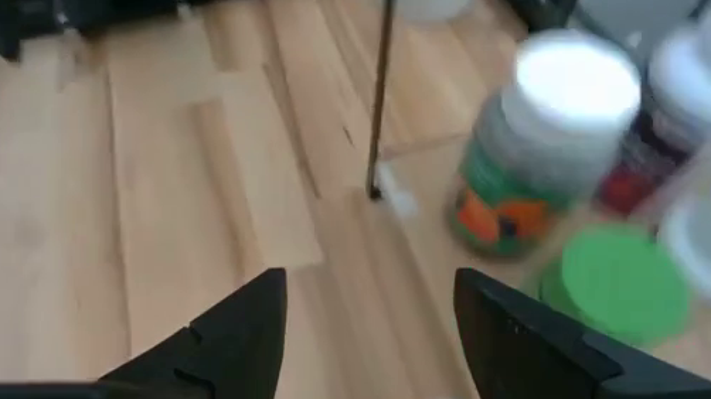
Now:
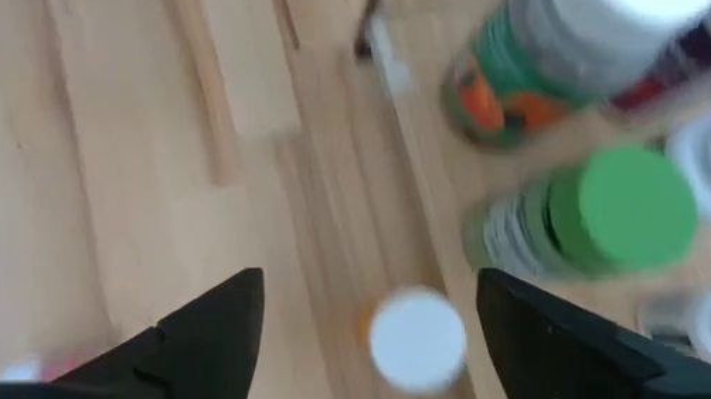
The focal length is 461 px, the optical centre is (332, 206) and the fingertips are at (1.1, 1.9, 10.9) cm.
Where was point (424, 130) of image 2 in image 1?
[433, 250]
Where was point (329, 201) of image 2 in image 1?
[353, 327]
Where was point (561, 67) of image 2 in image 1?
[534, 174]
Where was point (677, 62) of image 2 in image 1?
[649, 161]
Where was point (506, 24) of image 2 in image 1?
[478, 146]
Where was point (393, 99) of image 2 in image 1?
[403, 228]
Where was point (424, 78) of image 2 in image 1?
[428, 206]
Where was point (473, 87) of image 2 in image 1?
[467, 203]
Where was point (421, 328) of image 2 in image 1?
out of view
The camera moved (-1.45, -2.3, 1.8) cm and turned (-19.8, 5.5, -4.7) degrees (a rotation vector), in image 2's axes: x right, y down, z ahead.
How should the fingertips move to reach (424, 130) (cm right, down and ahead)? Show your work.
Same point in image 1: (433, 250)
Lens distortion: small
Corrected for the turn = (433, 250) rotated by (19.8, -5.5, 4.7) degrees = (392, 95)
Disparity in y = 95 - 130 = -35 px
Pixels from centre = 95 - 206 = -111 px
Depth = (focal length * move down - pixels from centre * move ahead) / disparity = (461 * (-2.3) - (-111) * 1.8) / (-35) = (-1060.3 - (-199.8)) / (-35) = -860.5 / (-35) = 24.6 cm
Right of the camera = (x - centre x) * depth / focal length = (424 - 332) * 24.6 / 461 = 4.9 cm
Down from the camera = (y - centre y) * depth / focal length = (130 - 206) * 24.6 / 461 = -4.1 cm
From the fingertips = (right, down, depth) - fingertips = (4.9, -4.1, 24.6) - (1.1, 1.9, 10.9) = (3.8, -6.0, 13.7) cm
Between the fingers? no
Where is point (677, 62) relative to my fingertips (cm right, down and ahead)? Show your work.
Same point in image 1: (649, 161)
Lens distortion: small
Corrected for the turn = (649, 161) rotated by (19.8, -5.5, 4.7) degrees = (620, 22)
Disparity in x = 620 - 677 = -57 px
Pixels from centre = 620 - 332 = 288 px
Depth = (focal length * move right - pixels from centre * move ahead) / disparity = (461 * (-1.45) - 288 * 1.8) / (-57) = (-668.45 - 518.4) / (-57) = -1186.85 / (-57) = 20.8 cm
Right of the camera ≈ 15.8 cm
Down from the camera ≈ -6.6 cm
From the fingertips = (right, down, depth) - fingertips = (15.8, -6.6, 20.8) - (1.1, 1.9, 10.9) = (14.7, -8.5, 9.9) cm
Between the fingers? no
